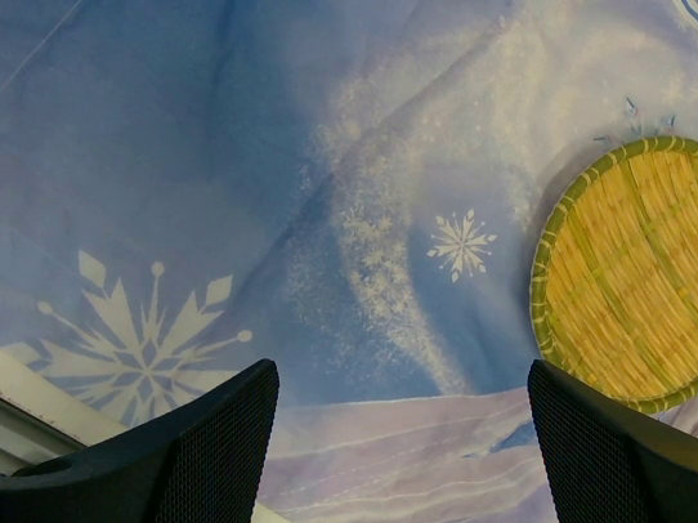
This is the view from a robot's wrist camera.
how far is the round yellow woven plate at <650, 264> away from the gripper tips
Measure in cm.
24.4 centimetres.
